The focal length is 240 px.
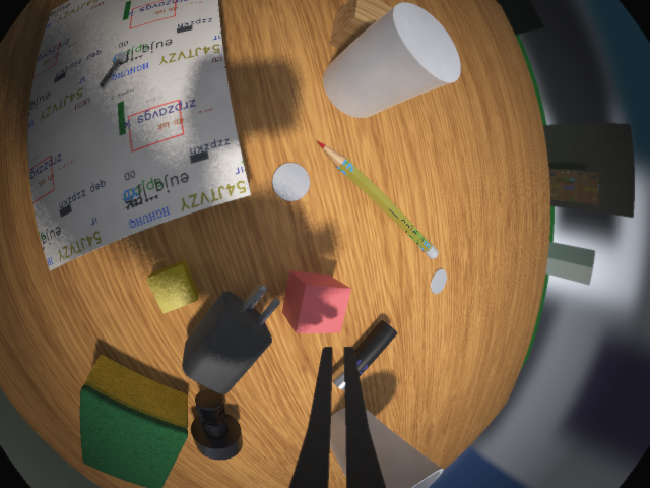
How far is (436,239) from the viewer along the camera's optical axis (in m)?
0.206

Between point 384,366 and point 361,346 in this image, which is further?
point 384,366

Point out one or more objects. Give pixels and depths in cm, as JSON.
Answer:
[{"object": "block", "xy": [315, 303], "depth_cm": 12.8}, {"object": "battery", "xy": [368, 351], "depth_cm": 17.2}, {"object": "plug", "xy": [228, 341], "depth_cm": 10.1}, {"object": "pencil", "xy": [380, 199], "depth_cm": 16.0}, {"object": "coin", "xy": [290, 182], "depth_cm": 13.9}, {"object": "bolt", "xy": [215, 428], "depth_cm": 11.2}]

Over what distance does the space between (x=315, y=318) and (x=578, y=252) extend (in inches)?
53.78

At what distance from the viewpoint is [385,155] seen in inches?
6.59

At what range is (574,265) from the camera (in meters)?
0.639

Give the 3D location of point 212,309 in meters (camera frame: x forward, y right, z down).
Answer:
(0.120, -0.063, 0.037)

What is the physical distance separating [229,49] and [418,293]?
247mm

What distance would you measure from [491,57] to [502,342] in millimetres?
536

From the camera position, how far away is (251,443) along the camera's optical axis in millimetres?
157

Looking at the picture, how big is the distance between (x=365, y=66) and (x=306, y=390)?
0.755 feet

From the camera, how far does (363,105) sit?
131 mm

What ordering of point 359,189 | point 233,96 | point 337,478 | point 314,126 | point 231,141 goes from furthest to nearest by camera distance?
point 337,478 → point 359,189 → point 314,126 → point 233,96 → point 231,141

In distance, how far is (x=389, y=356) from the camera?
20.6 centimetres

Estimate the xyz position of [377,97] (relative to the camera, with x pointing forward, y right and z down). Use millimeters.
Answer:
(117, 30, -85)

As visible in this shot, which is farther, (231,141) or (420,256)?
(420,256)

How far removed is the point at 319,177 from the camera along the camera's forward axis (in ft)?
0.486

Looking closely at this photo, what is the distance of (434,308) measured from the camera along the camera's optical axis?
223mm
